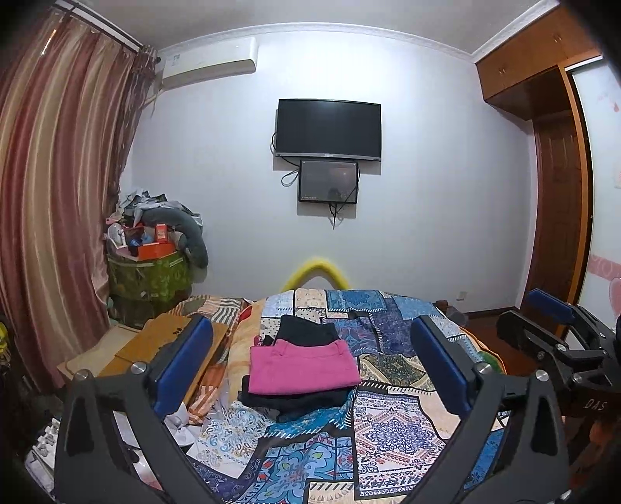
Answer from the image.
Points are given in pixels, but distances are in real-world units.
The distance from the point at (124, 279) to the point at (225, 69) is 1.78 m.
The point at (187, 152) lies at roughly 1.62 m from the camera.
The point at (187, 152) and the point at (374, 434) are 2.03 m apart.
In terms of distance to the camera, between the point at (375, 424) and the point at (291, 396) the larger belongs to the point at (291, 396).
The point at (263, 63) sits 1.46 m from the camera.
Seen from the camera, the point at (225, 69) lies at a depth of 1.41 m.
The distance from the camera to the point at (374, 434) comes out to 0.33 m.
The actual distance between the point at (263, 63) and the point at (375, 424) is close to 2.20 m.
